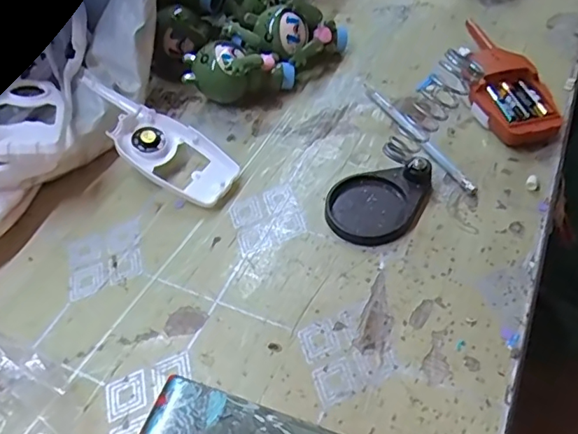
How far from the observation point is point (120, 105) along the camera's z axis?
0.46 metres

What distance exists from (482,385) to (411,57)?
35.2cm

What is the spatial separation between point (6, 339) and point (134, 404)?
4.32 inches

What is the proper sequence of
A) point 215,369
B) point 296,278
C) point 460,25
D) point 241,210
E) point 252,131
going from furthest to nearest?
point 460,25, point 252,131, point 241,210, point 296,278, point 215,369

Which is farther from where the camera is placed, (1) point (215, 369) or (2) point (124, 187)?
(2) point (124, 187)

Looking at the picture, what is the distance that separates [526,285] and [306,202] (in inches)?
6.92

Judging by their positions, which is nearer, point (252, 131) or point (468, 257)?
point (468, 257)

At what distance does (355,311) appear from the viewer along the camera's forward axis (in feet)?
1.20

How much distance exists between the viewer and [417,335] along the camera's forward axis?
349 mm

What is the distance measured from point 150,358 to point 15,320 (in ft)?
0.35

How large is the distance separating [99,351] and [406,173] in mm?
264

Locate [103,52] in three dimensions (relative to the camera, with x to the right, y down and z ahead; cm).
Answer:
(-17.1, -15.1, 48.4)

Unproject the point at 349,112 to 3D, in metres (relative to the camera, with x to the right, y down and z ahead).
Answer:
(0.058, -0.100, 0.503)

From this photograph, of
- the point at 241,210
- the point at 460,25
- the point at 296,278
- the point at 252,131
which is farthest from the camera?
the point at 460,25

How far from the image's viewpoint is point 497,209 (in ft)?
1.35

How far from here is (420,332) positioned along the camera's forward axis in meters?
0.35

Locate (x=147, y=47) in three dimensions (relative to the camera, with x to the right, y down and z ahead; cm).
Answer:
(-13.1, -15.7, 49.0)

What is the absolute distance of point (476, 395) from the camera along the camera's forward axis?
321 millimetres

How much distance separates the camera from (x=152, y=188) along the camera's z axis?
1.476ft

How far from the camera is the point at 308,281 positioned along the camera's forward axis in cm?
38.4

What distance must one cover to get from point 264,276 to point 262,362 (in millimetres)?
68

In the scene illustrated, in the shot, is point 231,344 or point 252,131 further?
point 252,131

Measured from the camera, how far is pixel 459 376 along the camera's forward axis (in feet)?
1.08
